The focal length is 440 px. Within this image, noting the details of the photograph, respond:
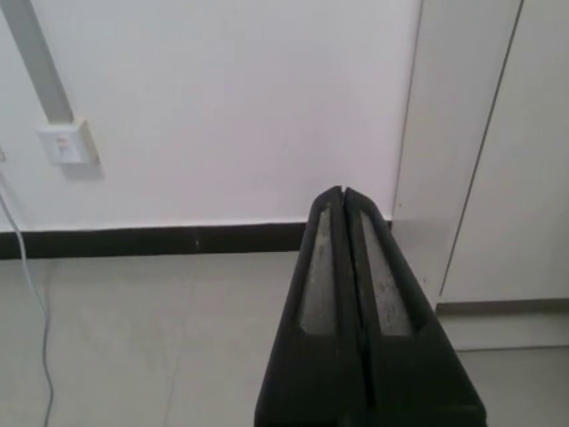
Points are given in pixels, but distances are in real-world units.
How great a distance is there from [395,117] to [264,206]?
31.0 cm

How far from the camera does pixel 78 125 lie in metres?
0.753

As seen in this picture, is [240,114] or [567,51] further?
[240,114]

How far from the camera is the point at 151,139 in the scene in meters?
0.790

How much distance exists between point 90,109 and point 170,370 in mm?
473

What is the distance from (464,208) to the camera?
1.797 feet

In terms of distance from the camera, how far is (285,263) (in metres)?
0.905

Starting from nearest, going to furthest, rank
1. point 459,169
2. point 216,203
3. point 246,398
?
point 459,169
point 246,398
point 216,203

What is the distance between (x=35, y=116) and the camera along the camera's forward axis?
2.483 ft

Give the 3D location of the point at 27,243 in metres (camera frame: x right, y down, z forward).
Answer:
(-0.531, 0.062, 0.908)

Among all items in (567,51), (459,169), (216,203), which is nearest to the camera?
(567,51)

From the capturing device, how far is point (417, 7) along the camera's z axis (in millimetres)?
667

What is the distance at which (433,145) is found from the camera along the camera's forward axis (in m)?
0.639

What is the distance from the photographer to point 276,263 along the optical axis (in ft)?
3.004

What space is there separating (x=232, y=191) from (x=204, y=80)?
22.4 centimetres

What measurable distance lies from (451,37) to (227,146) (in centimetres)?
42.2

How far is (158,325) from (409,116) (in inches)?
23.67

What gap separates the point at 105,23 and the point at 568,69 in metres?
0.641

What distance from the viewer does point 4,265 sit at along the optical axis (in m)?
0.928

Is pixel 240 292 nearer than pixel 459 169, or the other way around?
pixel 459 169

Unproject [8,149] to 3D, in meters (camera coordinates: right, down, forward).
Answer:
(-0.496, -0.115, 0.795)

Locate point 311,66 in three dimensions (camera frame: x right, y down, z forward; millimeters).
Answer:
(45, -245, 720)
